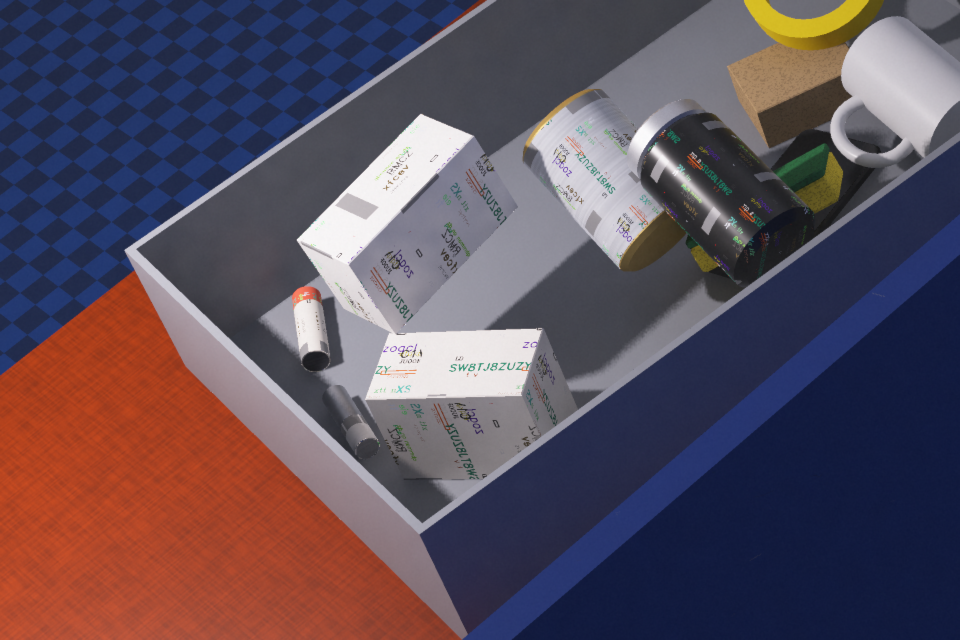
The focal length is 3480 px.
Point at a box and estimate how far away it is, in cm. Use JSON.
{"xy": [408, 223], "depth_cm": 232.3}
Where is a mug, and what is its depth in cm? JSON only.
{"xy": [899, 91], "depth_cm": 239.1}
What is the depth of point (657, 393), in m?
2.21
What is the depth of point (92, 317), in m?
2.59
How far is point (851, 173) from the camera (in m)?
2.43
